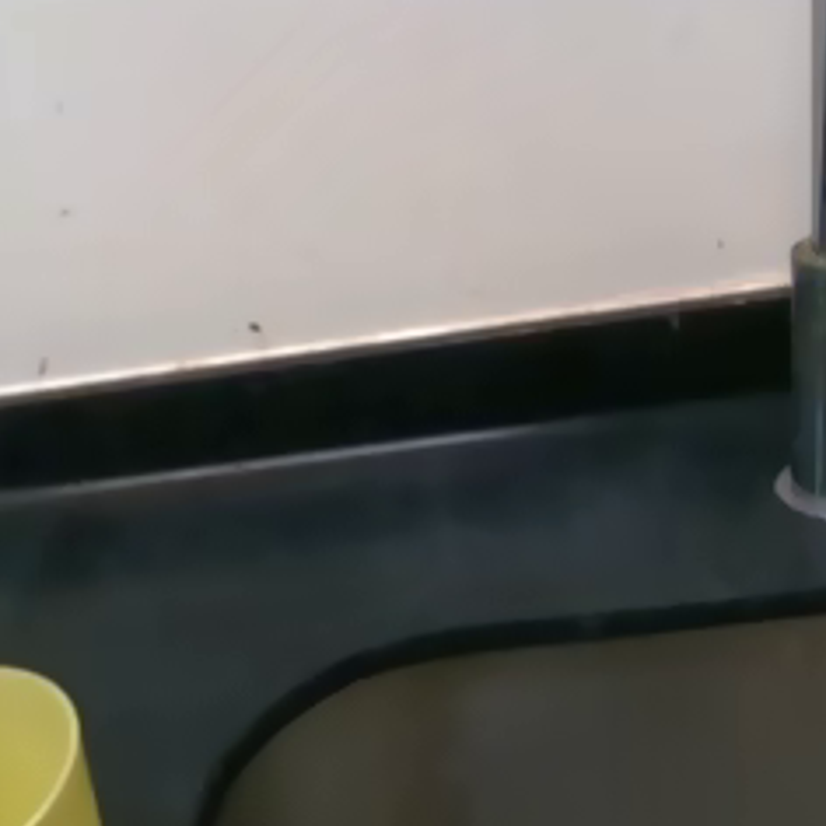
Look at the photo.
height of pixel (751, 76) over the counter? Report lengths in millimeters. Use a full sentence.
Relative to the counter, the height of pixel (751, 76) is 129 millimeters.

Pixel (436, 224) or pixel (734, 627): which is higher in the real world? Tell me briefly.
Of pixel (436, 224) and pixel (734, 627), pixel (436, 224) is higher.

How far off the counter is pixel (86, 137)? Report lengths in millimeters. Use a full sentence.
Relative to the counter, the height of pixel (86, 137) is 147 millimeters.

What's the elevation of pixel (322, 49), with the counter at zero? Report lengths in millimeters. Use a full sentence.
Relative to the counter, the height of pixel (322, 49) is 164 millimeters.

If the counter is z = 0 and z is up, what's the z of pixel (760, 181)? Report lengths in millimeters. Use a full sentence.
Relative to the counter, the height of pixel (760, 181) is 88 millimeters.

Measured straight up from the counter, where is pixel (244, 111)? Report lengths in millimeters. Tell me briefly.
Measured up from the counter, pixel (244, 111) is at 147 millimeters.

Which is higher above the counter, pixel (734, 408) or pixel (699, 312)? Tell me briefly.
The one that's higher is pixel (699, 312).

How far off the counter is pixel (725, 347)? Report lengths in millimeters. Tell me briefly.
Measured up from the counter, pixel (725, 347) is at 26 millimeters.

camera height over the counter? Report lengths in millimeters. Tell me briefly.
The lens's height over the counter is 239 millimeters.

